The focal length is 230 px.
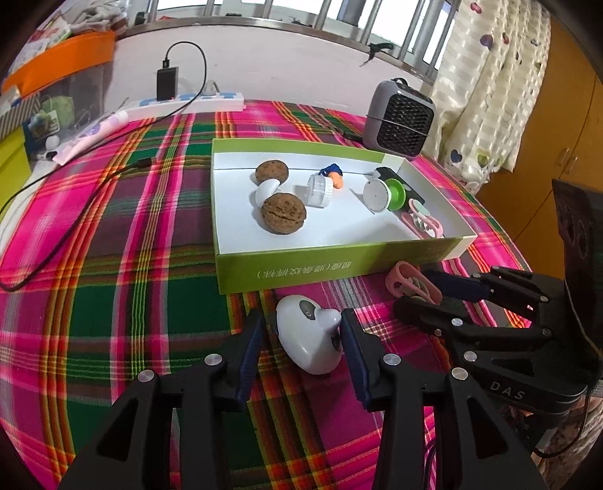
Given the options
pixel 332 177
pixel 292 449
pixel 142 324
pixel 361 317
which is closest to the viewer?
pixel 292 449

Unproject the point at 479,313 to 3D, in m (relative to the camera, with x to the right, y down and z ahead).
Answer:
(0.171, 0.055, 0.169)

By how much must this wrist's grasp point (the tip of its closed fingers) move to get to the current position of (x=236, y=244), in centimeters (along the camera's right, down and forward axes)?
(-4.4, -4.3, 2.4)

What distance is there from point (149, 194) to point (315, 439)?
220 mm

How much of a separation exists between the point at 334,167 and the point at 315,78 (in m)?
0.449

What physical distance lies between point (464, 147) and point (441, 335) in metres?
0.803

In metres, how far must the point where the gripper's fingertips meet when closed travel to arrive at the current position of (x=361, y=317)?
0.041

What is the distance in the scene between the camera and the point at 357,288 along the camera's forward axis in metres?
0.156

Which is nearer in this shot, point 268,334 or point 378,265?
point 268,334

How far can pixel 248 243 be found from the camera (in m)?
0.158

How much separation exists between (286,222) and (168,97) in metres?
0.383

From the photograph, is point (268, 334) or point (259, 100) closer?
point (268, 334)

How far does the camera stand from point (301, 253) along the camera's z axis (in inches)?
4.66

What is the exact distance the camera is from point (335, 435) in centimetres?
9.1

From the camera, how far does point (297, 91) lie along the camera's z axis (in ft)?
1.621

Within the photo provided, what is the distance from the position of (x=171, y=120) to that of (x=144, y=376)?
15.49 inches

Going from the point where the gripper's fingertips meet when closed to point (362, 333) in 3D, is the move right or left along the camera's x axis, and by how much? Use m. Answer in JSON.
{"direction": "right", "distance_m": 0.027}

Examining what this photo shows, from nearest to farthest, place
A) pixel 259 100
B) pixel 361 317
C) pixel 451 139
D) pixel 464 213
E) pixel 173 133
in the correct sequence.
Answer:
pixel 361 317 → pixel 173 133 → pixel 464 213 → pixel 259 100 → pixel 451 139

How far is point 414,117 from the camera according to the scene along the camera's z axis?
0.289m

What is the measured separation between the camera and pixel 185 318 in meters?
0.116

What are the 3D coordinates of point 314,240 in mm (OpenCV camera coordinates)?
(10, -12, 176)

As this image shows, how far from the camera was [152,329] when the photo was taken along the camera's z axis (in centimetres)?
10.5

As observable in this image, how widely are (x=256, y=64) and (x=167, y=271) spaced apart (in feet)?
1.793

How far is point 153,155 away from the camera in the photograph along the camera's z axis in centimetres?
21.1

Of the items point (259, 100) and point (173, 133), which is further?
point (259, 100)

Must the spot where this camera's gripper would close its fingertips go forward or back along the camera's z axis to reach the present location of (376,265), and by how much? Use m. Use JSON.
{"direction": "forward", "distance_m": 0.026}

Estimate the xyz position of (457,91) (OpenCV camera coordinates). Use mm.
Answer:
(510, -535, 481)
